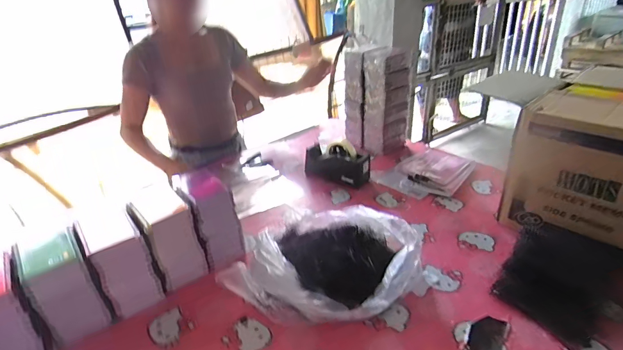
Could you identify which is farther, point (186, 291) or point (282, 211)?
point (282, 211)

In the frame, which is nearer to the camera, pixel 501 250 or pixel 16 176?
pixel 501 250

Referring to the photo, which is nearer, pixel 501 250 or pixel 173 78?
pixel 501 250

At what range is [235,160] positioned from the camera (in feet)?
4.743

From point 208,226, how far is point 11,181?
1164 mm

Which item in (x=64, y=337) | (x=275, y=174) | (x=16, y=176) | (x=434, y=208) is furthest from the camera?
(x=16, y=176)

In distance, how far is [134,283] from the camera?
72.3 centimetres

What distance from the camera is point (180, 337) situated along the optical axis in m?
0.679

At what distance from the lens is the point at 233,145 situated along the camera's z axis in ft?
4.718

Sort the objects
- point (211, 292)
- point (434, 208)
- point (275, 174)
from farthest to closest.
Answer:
point (275, 174) > point (434, 208) > point (211, 292)

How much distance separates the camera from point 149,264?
73.4cm

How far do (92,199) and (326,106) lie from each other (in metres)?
1.539

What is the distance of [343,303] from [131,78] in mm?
992

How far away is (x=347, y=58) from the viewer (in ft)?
4.255

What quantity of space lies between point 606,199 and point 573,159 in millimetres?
100

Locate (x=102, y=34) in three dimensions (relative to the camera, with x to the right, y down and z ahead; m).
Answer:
(-0.872, -0.588, 1.550)

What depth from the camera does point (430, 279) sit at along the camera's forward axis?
2.536 ft

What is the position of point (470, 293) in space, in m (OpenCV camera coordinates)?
(0.313, 0.235, 0.733)

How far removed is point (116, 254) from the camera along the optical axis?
69.4cm

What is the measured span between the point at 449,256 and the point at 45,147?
1570 millimetres

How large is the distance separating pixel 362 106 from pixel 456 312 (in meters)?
0.797

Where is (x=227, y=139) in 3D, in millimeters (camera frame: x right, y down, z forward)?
(-320, -136, 1418)

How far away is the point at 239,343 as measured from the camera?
0.663 m
